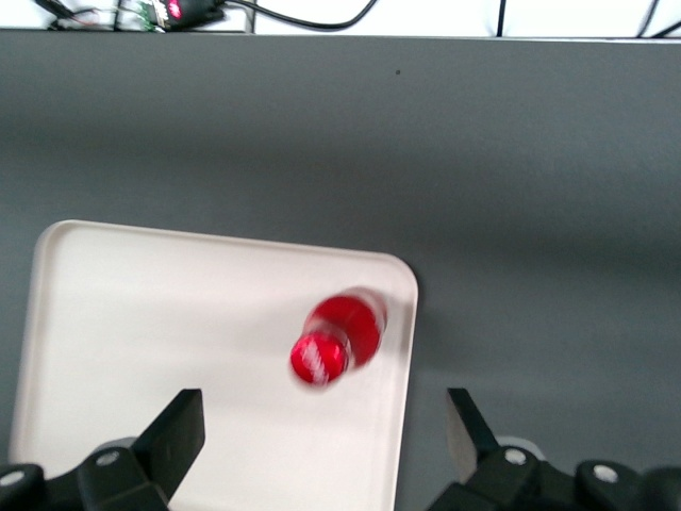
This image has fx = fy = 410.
Prompt: How far from the camera would you say the tray at <159, 320> is? Report lengths in millimeters. Answer in a sentence.
Response: Measured from the camera, the tray at <159, 320> is 399 mm away.

Prompt: If I'm looking through this camera, how far away is the bottle at <337, 341>? Report lengths in millimeters. Answer in a sentence.
Response: From the viewpoint of this photo, the bottle at <337, 341> is 261 mm away.

Prompt: depth of the spot at <170, 199>
Report lengths in millimeters. Answer in a sentence.
Response: The spot at <170, 199> has a depth from the camera of 399 mm.

Prompt: Estimate the distance from the camera to the spot at <230, 278>. Report lengths in millimeters. Answer in a sentence.
Response: The distance between the lens and the spot at <230, 278> is 391 mm.

Prompt: Depth estimate for the spot at <148, 393>, please. Report lengths in millimeters. Answer in a sentence.
Response: The picture puts the spot at <148, 393> at a depth of 400 mm.

Prompt: Report the depth value at the spot at <86, 111>. Report lengths in millimeters. Answer in a sentence.
Response: From the lens, the spot at <86, 111> is about 410 mm away.

Prompt: Can you tell how far the spot at <135, 147> is from the camera? Report lengths in millimeters. Answer in a sentence.
Response: In this image, the depth of the spot at <135, 147> is roughly 404 mm.

